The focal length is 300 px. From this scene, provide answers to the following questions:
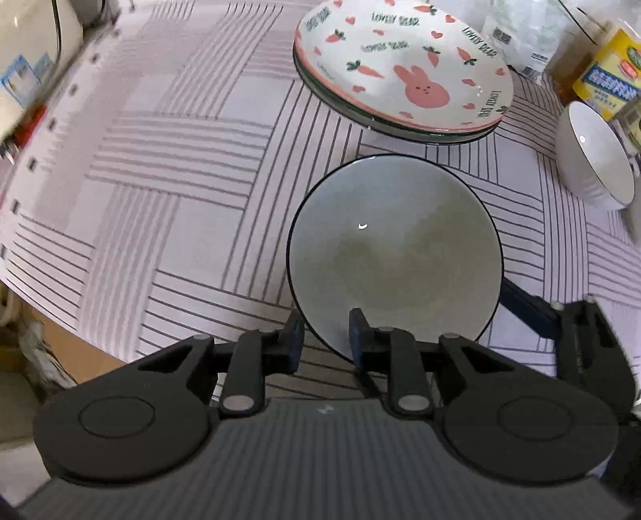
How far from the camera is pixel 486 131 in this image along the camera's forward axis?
19.0 cm

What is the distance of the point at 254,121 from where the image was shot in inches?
9.15

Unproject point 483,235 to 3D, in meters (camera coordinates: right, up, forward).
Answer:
(0.094, 0.008, 0.159)

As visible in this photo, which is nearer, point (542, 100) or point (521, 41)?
point (521, 41)

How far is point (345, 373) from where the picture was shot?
18.5 cm

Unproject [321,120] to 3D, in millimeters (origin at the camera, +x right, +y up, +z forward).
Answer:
(-2, 108, 234)

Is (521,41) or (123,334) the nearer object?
(123,334)

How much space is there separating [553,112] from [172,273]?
1.466ft

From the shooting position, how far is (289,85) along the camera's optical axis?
24.4cm

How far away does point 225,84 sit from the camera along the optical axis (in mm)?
244

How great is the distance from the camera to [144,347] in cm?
18.3

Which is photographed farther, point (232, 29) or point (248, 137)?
point (232, 29)

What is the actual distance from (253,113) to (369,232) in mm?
152

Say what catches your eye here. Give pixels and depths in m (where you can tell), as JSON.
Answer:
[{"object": "yellow packet", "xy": [605, 76]}, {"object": "grey bowl", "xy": [395, 248], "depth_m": 0.178}]

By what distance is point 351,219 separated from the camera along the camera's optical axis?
16.6cm

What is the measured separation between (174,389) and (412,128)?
0.192 meters

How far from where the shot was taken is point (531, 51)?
22.5cm

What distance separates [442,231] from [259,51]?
0.834ft
